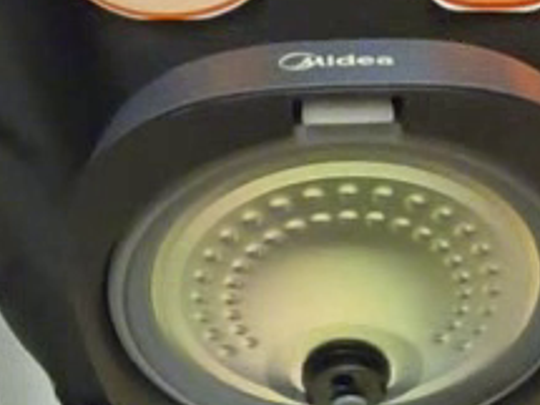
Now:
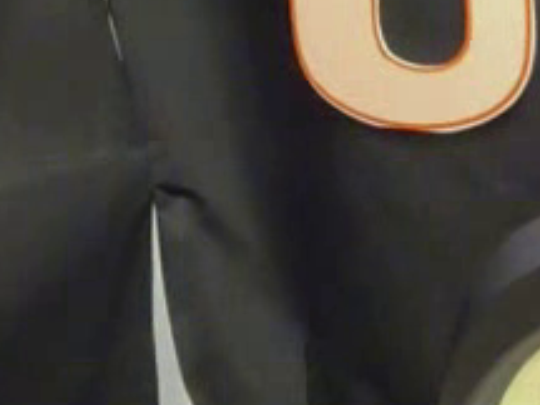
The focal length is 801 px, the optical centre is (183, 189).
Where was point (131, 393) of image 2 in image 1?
out of view
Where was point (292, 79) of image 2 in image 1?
out of view
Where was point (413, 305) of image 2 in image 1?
hidden
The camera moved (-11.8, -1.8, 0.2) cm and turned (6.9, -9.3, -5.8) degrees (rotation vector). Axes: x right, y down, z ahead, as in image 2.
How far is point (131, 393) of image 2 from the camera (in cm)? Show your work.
Match in image 1: out of view, so can't triangulate
Depth ≈ 115.1 cm
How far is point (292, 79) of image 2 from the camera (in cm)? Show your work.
Match in image 1: out of view, so can't triangulate
Depth ≈ 103.1 cm
